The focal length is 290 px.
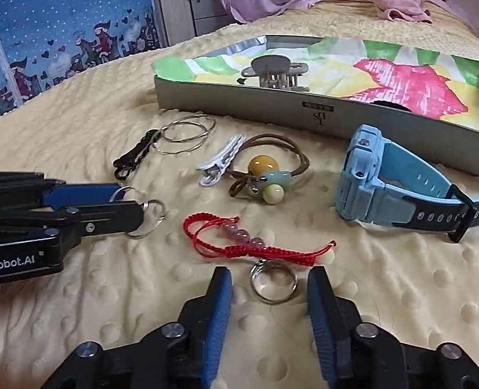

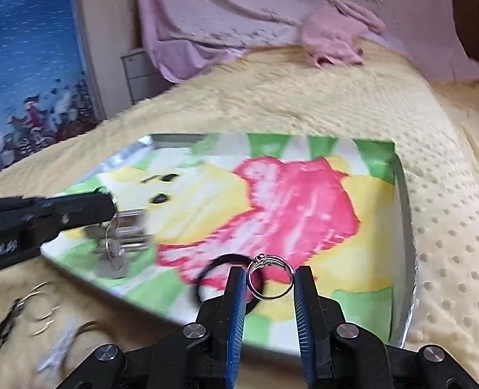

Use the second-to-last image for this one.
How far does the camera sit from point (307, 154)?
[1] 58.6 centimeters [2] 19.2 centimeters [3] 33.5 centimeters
[2]
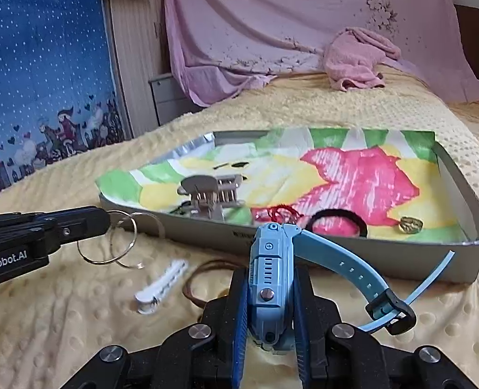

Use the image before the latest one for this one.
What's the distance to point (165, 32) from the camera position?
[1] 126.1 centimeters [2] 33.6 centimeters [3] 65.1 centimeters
[1]
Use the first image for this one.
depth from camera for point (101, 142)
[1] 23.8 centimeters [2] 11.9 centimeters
[1]
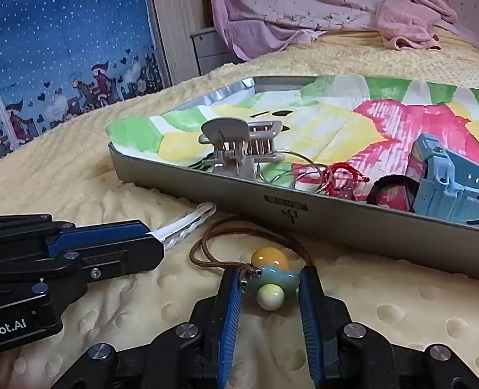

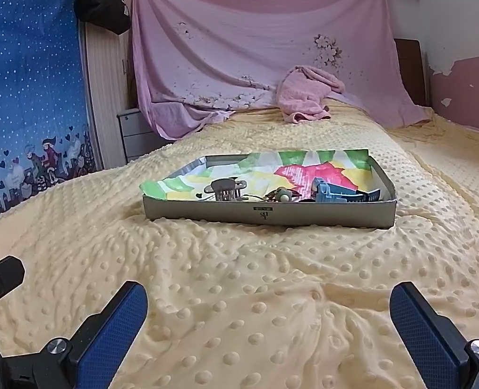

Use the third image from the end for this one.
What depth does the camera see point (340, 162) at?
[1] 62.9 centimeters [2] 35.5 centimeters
[2]
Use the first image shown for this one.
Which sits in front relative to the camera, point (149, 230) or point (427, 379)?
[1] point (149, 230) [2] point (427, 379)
[2]
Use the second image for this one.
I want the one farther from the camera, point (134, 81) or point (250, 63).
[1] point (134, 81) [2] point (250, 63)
[1]
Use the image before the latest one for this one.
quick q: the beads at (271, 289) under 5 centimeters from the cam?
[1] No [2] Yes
[1]
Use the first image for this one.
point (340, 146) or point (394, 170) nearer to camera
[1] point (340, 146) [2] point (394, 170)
[2]
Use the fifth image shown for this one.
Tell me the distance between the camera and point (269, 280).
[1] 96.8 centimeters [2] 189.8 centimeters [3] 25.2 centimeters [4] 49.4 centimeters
[3]
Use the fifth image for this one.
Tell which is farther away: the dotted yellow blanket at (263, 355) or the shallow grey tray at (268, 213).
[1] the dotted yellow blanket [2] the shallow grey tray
[2]
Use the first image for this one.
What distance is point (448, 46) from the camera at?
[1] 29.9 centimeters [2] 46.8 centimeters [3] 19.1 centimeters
[2]
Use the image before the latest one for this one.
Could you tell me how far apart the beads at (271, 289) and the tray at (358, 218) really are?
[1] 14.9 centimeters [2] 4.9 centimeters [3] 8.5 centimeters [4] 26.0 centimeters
[2]
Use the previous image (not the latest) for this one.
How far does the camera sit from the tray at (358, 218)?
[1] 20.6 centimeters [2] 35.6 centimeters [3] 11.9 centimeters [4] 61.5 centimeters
[3]
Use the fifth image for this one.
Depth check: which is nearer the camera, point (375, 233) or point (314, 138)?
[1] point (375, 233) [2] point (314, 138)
[1]
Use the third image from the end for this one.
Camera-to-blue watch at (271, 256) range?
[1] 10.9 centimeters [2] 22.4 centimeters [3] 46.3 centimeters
[1]
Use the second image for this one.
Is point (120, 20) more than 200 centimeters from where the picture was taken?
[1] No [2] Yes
[1]
